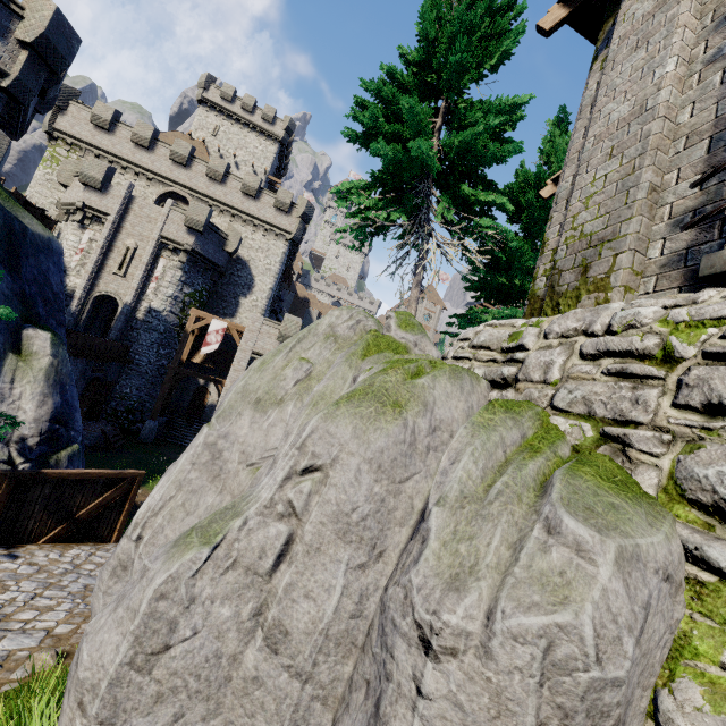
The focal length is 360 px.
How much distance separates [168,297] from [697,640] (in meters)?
30.7

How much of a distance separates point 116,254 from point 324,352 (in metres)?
26.2

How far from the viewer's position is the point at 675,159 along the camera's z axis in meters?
3.59

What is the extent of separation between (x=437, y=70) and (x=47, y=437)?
16.8 metres

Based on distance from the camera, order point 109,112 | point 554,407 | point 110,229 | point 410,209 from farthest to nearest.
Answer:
point 109,112, point 110,229, point 410,209, point 554,407

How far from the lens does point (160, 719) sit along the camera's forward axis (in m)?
1.99

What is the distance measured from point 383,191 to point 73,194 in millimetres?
27516

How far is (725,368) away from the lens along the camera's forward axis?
218 cm

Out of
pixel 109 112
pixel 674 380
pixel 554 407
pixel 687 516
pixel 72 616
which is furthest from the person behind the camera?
pixel 109 112

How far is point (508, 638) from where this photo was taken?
1.47 m

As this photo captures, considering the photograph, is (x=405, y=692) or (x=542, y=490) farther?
(x=542, y=490)

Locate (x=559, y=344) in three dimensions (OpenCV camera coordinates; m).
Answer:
(1.89, -0.18, 3.48)

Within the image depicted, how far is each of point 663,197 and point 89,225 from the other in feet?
106

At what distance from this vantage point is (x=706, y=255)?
2893mm

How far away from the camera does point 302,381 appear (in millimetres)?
6914

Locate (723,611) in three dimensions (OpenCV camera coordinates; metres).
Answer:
(1.73, 1.20, 1.74)

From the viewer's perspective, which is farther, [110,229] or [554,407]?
[110,229]

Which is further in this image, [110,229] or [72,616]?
[110,229]

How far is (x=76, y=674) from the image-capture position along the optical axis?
2.10 meters

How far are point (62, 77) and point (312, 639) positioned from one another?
23648mm

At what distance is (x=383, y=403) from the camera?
3.01 m

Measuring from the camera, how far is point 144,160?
3017cm

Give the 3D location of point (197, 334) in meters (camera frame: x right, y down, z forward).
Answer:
(-13.04, -2.28, 28.67)
